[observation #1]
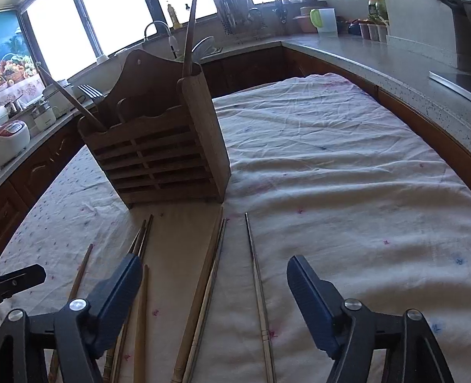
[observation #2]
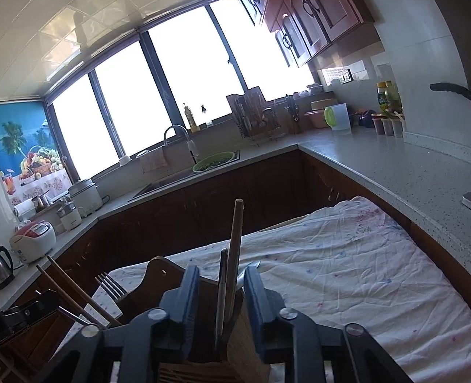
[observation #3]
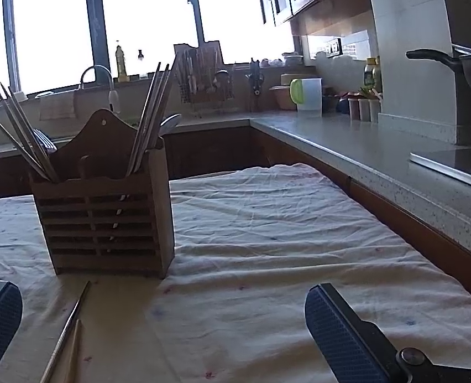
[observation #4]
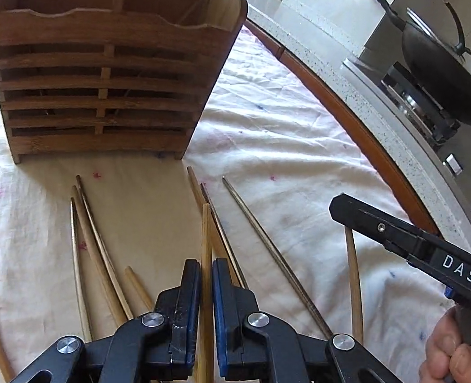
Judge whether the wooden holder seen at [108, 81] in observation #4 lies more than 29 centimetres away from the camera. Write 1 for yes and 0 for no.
0

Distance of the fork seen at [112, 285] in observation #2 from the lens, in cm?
21.8 centimetres

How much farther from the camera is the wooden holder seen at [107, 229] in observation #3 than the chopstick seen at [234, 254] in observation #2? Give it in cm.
21.6 centimetres

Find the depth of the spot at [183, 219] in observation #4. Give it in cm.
19.4 centimetres

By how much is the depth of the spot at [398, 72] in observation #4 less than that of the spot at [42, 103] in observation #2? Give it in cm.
114.9 centimetres

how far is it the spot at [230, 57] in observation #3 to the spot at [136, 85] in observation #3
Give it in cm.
64.4 centimetres

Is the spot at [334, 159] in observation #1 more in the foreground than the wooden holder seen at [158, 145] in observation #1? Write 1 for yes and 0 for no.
0

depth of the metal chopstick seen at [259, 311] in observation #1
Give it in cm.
15.7 centimetres

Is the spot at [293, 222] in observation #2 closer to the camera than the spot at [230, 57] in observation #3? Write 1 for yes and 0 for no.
1

